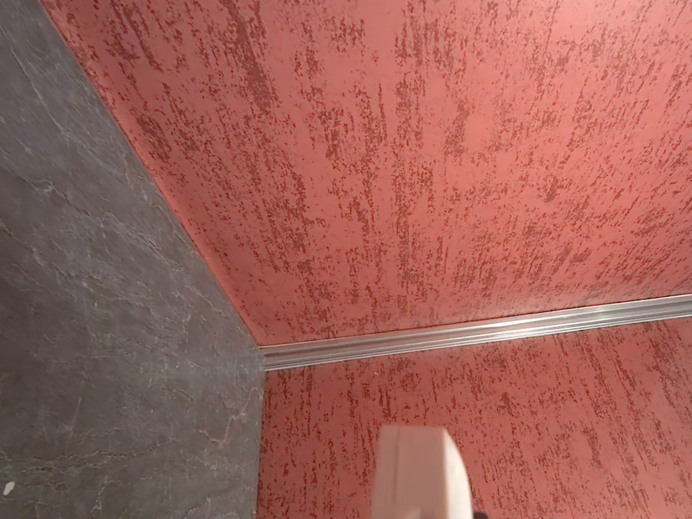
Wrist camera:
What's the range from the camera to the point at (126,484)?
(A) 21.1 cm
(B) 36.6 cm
(B)

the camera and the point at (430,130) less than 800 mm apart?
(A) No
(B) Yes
(B)

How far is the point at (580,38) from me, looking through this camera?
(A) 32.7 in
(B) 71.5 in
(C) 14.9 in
(C)

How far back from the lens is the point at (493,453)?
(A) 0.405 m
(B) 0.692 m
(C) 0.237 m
(B)

